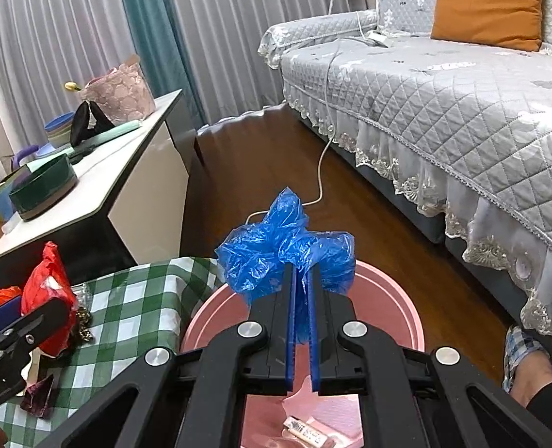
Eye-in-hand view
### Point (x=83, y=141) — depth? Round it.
Depth: 0.68 meters.

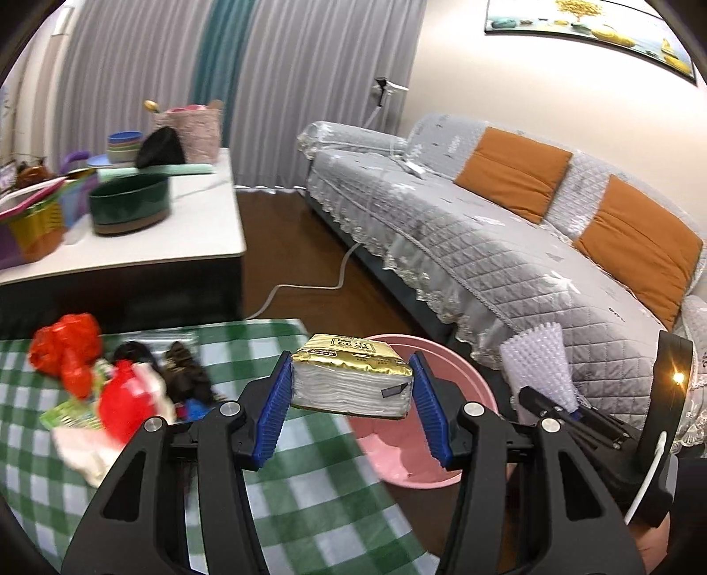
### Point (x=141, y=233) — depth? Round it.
Depth: 0.28 meters.

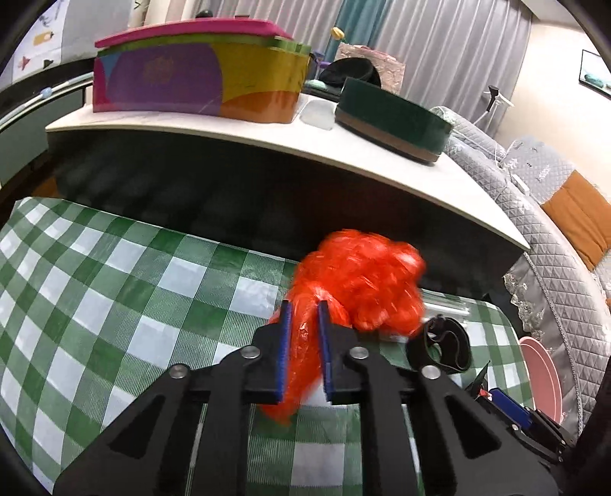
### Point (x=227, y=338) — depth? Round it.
Depth: 0.14 meters.

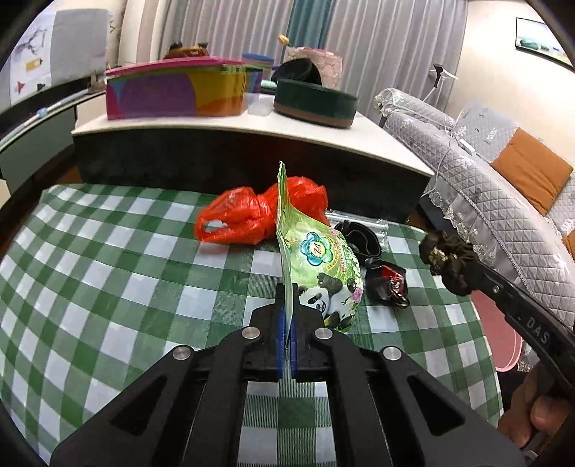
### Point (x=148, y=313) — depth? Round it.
Depth: 0.16 meters.

